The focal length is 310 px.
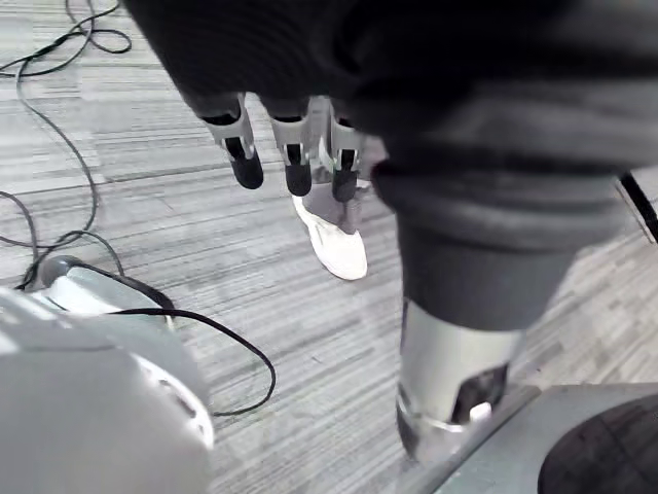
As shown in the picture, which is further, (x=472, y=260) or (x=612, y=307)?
(x=612, y=307)

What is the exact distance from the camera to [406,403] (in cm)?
10.1

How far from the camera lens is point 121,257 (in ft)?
1.813

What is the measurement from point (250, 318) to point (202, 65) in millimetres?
569

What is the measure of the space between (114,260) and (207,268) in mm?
149

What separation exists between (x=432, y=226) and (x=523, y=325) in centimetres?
3.9

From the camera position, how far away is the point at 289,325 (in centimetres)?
61.6

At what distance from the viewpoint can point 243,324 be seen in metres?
0.585

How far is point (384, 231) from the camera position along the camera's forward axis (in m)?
0.795

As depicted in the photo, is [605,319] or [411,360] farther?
[605,319]

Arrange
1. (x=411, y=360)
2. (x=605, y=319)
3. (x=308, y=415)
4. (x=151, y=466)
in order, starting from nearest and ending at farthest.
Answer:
(x=411, y=360)
(x=151, y=466)
(x=308, y=415)
(x=605, y=319)

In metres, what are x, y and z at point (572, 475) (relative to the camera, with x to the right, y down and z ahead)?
(0.342, 0.316, 0.446)

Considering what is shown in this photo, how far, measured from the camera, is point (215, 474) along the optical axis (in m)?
0.483

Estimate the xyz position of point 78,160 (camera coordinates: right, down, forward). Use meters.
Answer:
(-0.477, -0.181, 0.577)

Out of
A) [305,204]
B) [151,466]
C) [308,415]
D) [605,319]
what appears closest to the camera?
[151,466]

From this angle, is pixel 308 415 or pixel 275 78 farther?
pixel 308 415

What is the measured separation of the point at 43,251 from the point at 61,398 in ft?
1.524

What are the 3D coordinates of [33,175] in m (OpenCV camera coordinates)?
(-0.521, -0.141, 0.533)

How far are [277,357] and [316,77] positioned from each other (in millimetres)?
584

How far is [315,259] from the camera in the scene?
0.692m

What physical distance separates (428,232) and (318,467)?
0.604 metres

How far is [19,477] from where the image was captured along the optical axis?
0.142m

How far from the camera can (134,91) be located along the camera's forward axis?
2.182ft
